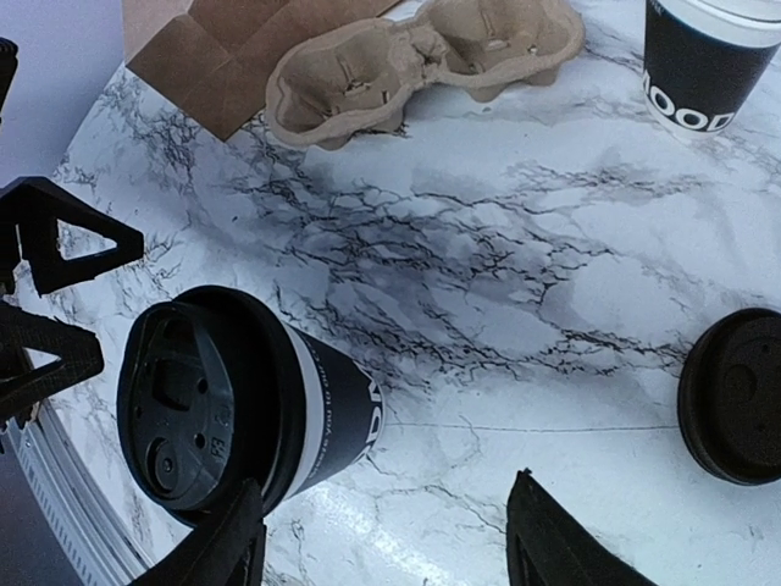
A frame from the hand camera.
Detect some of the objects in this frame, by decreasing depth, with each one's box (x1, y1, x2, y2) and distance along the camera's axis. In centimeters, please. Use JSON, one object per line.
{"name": "cardboard cup carrier", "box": [266, 0, 585, 149], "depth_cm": 29.7}
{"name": "brown paper bag", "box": [123, 0, 399, 140], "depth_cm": 27.2}
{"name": "black plastic cup lid", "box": [118, 302, 255, 512], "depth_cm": 12.3}
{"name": "black paper coffee cup", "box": [117, 287, 384, 525], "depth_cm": 11.6}

